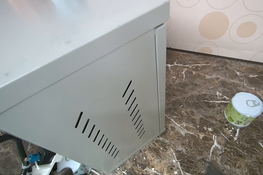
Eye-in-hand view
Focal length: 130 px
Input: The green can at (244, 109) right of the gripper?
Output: yep
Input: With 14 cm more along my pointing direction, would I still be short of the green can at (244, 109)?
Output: yep
